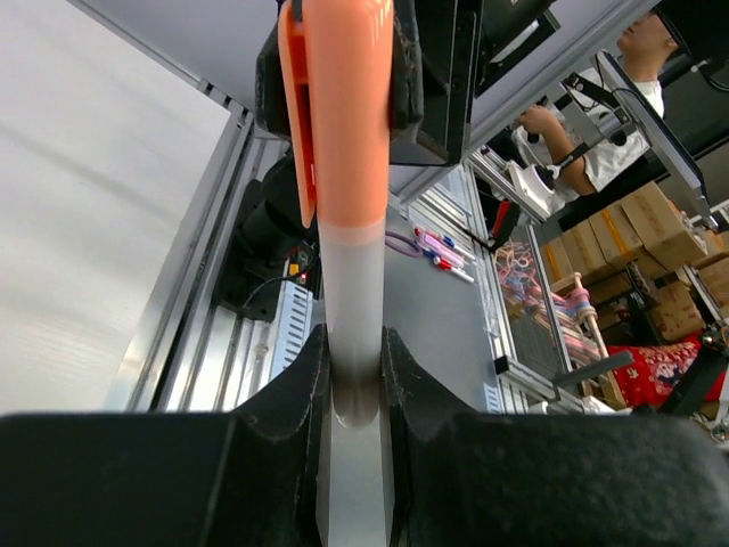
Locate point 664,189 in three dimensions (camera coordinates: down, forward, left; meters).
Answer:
(-0.784, 3.912, -2.657)

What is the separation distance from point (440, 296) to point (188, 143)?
0.45 metres

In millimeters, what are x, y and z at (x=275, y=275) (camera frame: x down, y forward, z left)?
(-3, 508, 104)

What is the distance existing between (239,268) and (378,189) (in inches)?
16.52

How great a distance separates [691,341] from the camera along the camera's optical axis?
3.15 meters

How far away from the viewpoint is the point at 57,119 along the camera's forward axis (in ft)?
1.42

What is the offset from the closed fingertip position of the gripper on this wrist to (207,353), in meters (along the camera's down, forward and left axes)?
(0.052, 0.268, 0.147)

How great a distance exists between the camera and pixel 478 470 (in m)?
0.04

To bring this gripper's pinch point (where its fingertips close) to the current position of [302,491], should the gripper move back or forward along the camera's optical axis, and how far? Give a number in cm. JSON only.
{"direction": "back", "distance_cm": 7.3}

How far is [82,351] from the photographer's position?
0.35m

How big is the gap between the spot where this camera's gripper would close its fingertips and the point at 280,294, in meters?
0.38

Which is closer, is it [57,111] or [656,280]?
[57,111]

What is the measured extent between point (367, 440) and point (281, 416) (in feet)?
1.47

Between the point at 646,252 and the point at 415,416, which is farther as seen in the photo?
the point at 646,252

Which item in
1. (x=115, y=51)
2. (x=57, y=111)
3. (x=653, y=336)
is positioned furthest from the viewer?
(x=653, y=336)

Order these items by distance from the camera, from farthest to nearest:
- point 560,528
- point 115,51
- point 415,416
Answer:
point 115,51, point 415,416, point 560,528

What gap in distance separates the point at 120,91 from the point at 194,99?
10.1cm

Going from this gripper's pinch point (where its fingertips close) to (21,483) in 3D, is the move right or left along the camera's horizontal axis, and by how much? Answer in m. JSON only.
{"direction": "left", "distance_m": 0.022}

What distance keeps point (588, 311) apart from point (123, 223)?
2.27 m

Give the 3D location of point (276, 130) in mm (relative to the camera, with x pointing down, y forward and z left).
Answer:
(-27, 80, 16)

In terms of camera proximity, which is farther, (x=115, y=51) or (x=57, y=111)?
(x=115, y=51)

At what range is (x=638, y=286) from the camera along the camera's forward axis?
11.165 ft

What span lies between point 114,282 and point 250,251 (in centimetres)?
14.3

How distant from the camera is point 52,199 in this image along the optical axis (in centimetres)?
39.0

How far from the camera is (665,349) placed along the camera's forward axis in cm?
306.0

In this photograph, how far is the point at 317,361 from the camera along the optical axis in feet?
0.35

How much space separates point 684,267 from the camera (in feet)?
11.55
